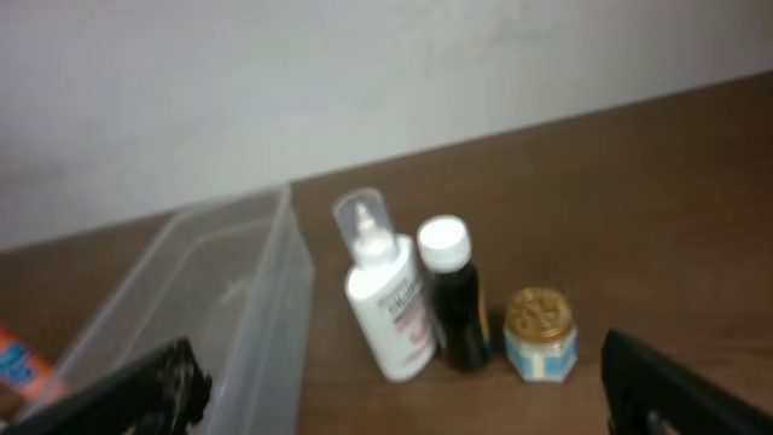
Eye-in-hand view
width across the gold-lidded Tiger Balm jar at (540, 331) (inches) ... 1.6
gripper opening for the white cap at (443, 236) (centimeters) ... 3.0
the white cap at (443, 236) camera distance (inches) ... 9.1
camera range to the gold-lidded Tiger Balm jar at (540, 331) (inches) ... 9.1
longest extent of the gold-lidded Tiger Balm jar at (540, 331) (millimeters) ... 60
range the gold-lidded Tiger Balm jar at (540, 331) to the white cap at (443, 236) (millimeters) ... 81
